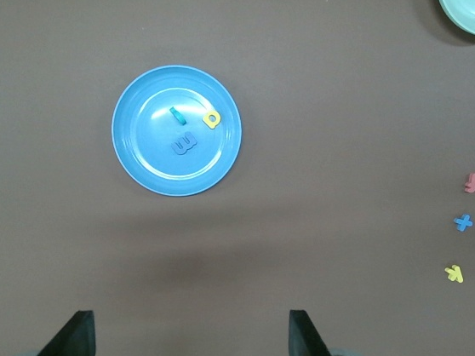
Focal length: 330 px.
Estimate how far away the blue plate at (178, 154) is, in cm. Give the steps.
Physical size: about 19.6 cm
Opposite edges: (176, 66), (176, 195)
Size in the image = 195 - 66 = 129 px
Distance = focal length * physical size / size in the image = 330 * 19.6 / 129 = 50.1 cm
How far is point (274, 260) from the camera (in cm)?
56.7
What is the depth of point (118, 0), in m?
0.490
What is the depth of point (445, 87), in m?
0.532
